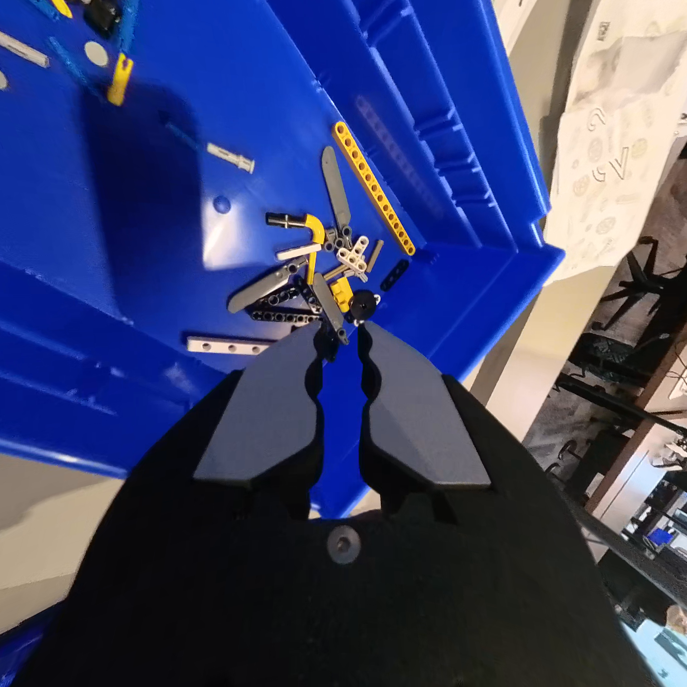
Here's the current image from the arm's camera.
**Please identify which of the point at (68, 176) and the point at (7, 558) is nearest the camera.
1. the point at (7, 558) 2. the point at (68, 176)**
2

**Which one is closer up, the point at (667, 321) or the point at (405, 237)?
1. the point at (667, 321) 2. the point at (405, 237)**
2

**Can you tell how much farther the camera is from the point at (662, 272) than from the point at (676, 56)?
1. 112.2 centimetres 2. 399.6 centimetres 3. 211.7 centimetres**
3

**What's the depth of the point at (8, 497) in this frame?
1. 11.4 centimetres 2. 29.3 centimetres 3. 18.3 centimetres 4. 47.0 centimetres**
3

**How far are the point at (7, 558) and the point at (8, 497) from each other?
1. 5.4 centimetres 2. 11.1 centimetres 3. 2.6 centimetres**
1

